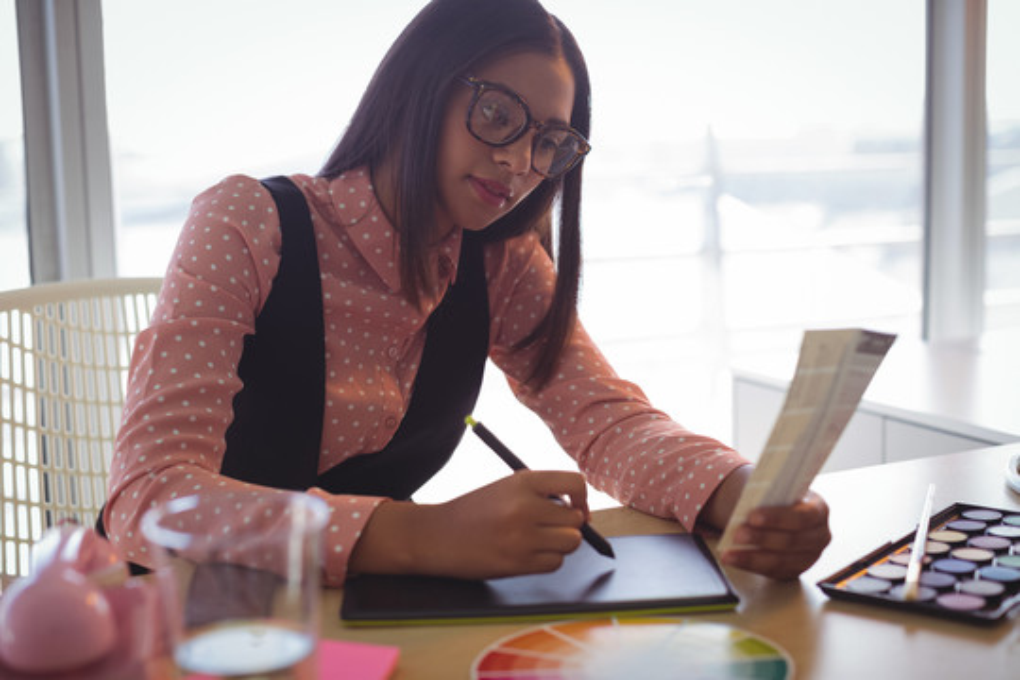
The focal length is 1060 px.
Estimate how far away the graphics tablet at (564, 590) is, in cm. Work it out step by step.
Endpoints: (344, 587), (723, 570)
Actual size ≈ 28.4 cm
Apparent size = √((723 - 344)² + (587 - 570)²) = 379 px
Distance from the camera = focal length · actual size / apparent size = 1060 · 28.4 / 379 = 79.4 cm
